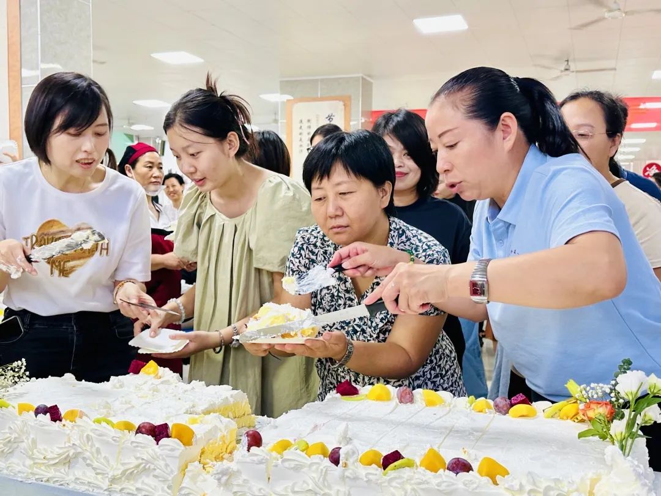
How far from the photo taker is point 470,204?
3918mm

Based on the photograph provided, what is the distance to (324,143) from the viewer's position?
2.01 m

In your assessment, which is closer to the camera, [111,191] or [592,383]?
[592,383]

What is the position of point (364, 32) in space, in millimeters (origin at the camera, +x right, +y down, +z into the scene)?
(406, -2570, 7848)

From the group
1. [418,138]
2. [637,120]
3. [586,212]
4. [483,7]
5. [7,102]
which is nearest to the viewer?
[586,212]

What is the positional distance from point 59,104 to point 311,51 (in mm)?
7007

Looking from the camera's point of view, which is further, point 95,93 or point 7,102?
point 7,102

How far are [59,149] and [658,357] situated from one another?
1.80 metres

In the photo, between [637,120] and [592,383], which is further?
[637,120]

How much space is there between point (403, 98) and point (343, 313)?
10782mm

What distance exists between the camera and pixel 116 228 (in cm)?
225

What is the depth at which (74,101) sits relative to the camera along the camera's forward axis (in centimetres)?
210

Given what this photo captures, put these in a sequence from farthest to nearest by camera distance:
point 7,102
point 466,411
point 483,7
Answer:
point 483,7 → point 7,102 → point 466,411

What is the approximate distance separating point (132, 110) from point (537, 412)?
13921 millimetres

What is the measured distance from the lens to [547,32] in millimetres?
7684

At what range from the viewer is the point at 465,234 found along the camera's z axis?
2.83m

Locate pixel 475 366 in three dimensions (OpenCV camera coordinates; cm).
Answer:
(65, 53, 294)

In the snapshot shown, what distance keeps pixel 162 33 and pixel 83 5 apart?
4.05 m

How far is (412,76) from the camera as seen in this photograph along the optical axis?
10328 millimetres

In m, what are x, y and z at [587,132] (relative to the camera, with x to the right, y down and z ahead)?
(1.00, -0.45, 2.55)

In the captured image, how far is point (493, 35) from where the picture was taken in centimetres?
784

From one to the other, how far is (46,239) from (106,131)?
0.41m

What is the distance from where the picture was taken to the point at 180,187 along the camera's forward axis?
7484mm
